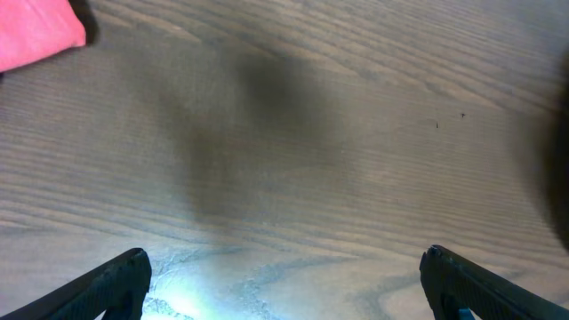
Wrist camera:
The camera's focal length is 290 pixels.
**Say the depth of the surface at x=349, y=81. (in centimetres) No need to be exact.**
30 centimetres

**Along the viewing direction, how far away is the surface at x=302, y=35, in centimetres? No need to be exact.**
30 centimetres

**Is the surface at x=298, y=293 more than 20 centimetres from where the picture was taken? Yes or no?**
yes

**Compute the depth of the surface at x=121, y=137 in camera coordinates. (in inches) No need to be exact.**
10 inches

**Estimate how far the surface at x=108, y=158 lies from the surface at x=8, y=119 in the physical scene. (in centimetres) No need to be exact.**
8 centimetres

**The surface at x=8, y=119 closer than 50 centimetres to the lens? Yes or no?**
yes

